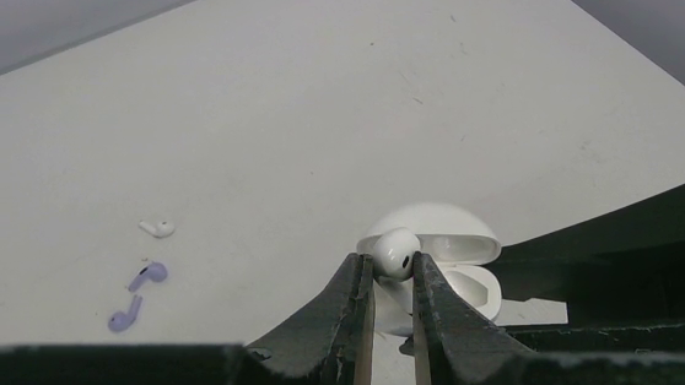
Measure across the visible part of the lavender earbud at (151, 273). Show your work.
Actual size: about 2.9 cm
Opposite edges: (132, 281), (166, 268)
Size in the image = sqrt((166 - 132)^2 + (281 - 268)^2) = 36 px
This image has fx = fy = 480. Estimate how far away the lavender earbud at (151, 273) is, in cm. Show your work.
Distance = focal length * actual size / size in the image = 480 * 2.9 / 36 = 38.7 cm
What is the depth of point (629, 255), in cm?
15.6
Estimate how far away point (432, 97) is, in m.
0.55
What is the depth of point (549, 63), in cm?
58.8
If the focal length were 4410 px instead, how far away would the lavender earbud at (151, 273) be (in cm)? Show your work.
Distance = focal length * actual size / size in the image = 4410 * 2.9 / 36 = 355.2 cm
